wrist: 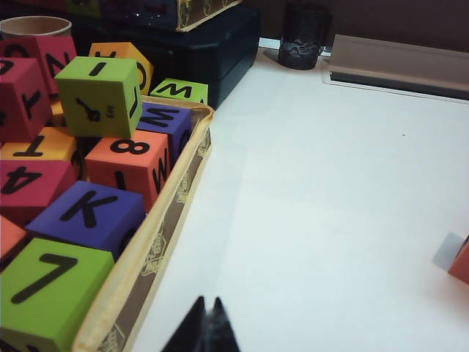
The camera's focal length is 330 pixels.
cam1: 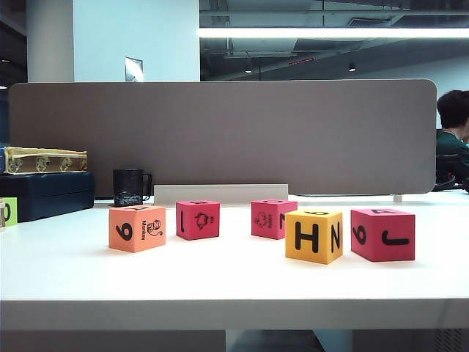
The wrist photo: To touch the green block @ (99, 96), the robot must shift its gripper 10 cm to the left, 1 cm up and 20 cm forward.
